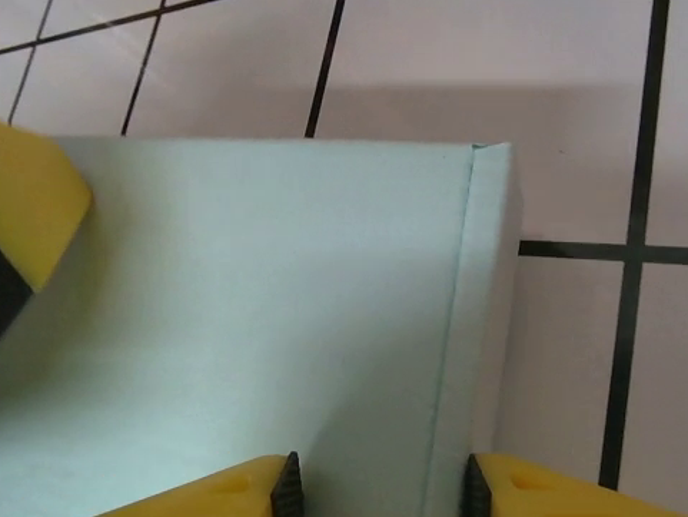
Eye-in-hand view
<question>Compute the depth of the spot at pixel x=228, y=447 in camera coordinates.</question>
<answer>Approx. 0.101 m.</answer>
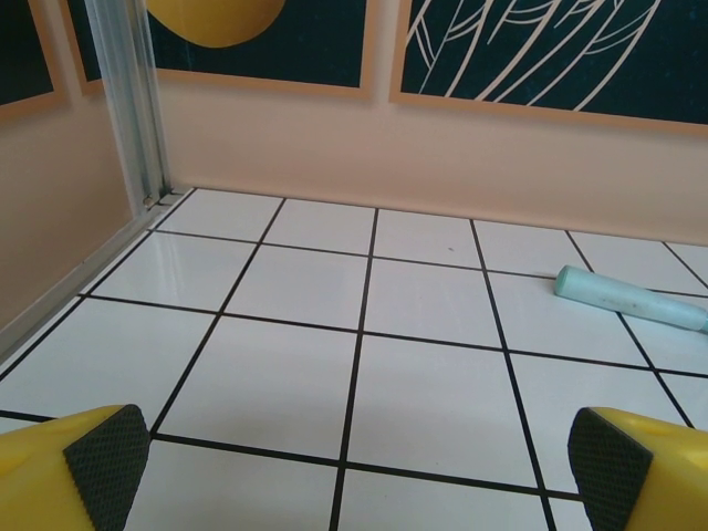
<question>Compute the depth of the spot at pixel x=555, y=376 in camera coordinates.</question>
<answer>Approx. 0.279 m.</answer>
